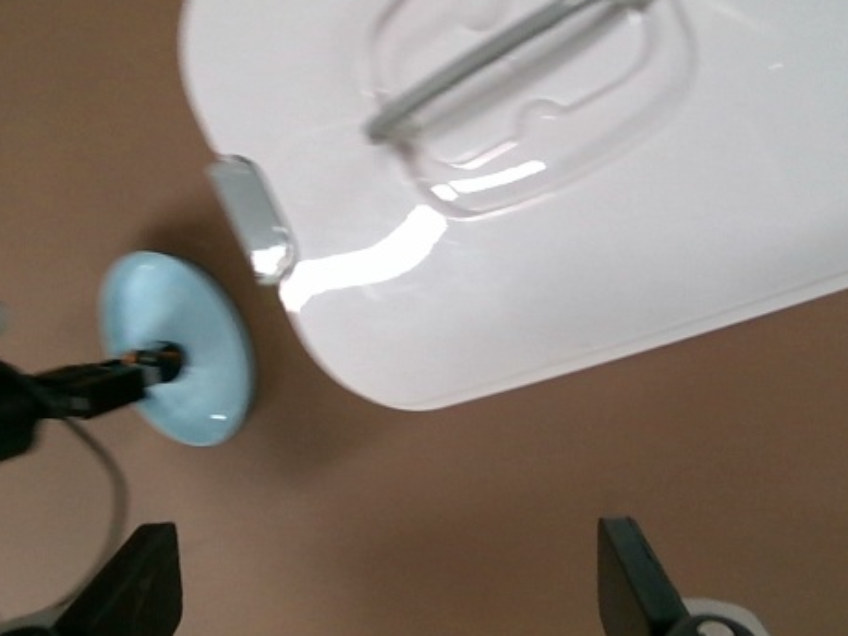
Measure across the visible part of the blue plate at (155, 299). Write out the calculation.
Actual span ≈ 18.4 cm
Edge pixels: (129, 255), (228, 436)
Span in pixels = √((228 − 129)² + (436 − 255)²) = 206 px
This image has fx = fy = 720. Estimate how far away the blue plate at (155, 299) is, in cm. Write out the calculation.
Distance from the camera = focal length × actual span ÷ span in pixels = 720 × 18.4 ÷ 206 = 64.3 cm
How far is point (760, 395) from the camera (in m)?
0.403
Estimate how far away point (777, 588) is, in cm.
42.8
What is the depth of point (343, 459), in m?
0.585
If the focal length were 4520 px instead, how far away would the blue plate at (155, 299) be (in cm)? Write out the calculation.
Distance from the camera = focal length × actual span ÷ span in pixels = 4520 × 18.4 ÷ 206 = 403.7 cm
